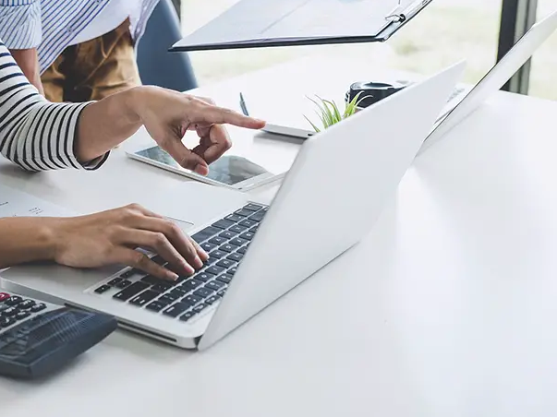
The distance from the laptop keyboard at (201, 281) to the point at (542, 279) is 299 mm.
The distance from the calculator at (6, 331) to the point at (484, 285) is 410 mm.
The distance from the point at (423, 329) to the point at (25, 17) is 725 mm.
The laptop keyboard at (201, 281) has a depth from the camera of 1116 mm.
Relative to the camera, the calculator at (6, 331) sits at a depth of 1039 mm.
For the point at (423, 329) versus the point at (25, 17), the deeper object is the point at (25, 17).
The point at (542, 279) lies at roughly 1166 mm from the camera.
